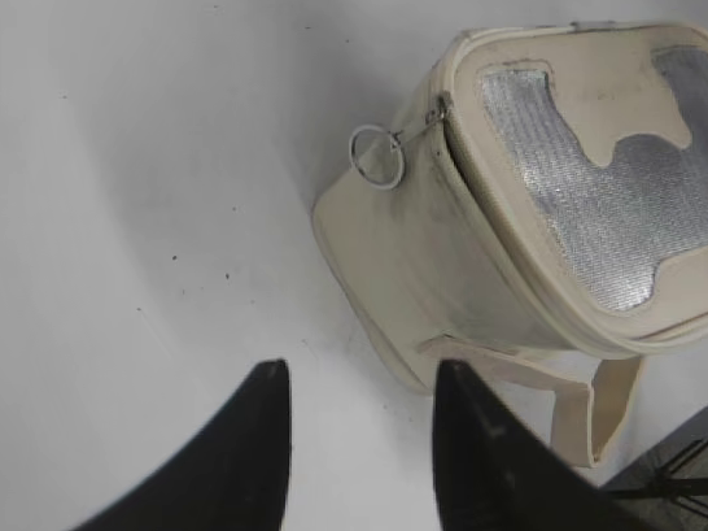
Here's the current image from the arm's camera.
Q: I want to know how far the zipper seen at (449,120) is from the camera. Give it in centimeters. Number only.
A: 24.1
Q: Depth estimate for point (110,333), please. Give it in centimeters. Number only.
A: 30.4
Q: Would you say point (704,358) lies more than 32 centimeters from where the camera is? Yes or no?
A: Yes.
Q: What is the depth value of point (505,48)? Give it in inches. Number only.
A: 10.4
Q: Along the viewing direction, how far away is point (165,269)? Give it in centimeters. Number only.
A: 32.4
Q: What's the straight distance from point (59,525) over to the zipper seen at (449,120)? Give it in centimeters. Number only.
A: 22.9
